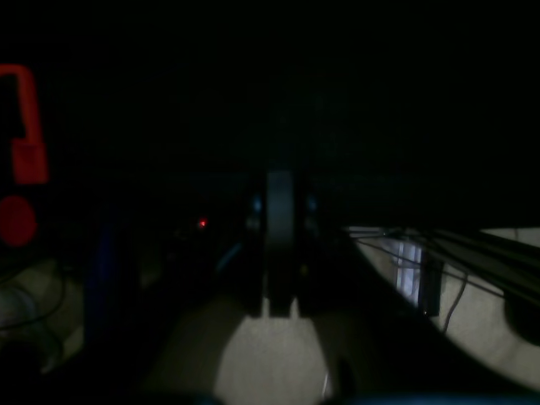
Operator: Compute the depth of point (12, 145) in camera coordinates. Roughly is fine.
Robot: Around 0.16 metres
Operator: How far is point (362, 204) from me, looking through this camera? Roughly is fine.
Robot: Around 0.16 metres
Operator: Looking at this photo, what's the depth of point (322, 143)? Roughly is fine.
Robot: Around 0.16 metres
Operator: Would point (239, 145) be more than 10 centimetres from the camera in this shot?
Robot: Yes
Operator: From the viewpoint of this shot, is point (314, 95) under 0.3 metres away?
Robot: Yes
